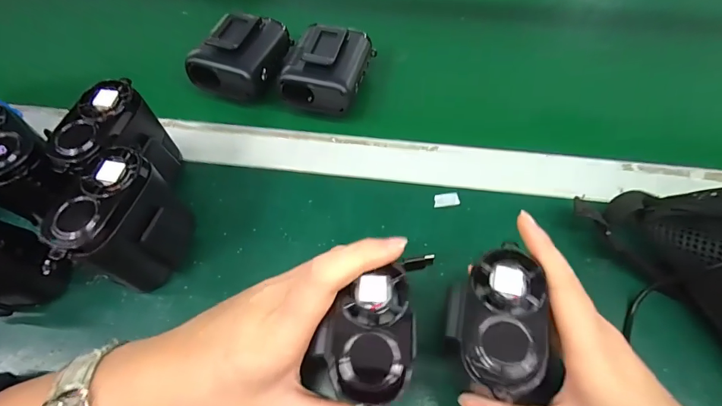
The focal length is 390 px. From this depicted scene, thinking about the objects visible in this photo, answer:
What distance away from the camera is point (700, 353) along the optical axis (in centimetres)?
25.5

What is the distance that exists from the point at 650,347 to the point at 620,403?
108 millimetres

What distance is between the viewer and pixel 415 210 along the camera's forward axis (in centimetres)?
31.1

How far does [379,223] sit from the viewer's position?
305mm

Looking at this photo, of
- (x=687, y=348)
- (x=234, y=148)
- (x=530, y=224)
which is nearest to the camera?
(x=530, y=224)

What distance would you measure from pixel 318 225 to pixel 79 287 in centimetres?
17.4

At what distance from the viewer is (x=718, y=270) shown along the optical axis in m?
0.241

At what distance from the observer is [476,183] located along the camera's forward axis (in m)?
0.320

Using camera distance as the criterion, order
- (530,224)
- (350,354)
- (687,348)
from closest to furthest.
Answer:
(350,354)
(530,224)
(687,348)

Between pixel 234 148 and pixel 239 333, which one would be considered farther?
pixel 234 148

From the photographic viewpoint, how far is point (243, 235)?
300mm

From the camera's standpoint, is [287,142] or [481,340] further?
[287,142]

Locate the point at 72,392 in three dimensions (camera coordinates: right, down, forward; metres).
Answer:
(-0.133, 0.087, 0.186)

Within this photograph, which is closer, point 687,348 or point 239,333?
point 239,333

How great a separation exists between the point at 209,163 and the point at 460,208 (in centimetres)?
21.1

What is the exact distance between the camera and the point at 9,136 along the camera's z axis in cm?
24.7

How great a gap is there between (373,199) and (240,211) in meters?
0.104

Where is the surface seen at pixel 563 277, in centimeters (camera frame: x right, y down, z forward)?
(9.9, 3.6, 19.3)

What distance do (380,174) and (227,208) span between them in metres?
0.125

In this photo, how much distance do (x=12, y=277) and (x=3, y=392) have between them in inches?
3.12

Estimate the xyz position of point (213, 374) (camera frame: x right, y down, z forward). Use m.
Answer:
(-0.067, 0.078, 0.183)

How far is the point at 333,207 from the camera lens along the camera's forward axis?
31.2cm

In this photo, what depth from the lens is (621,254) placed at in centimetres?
27.9
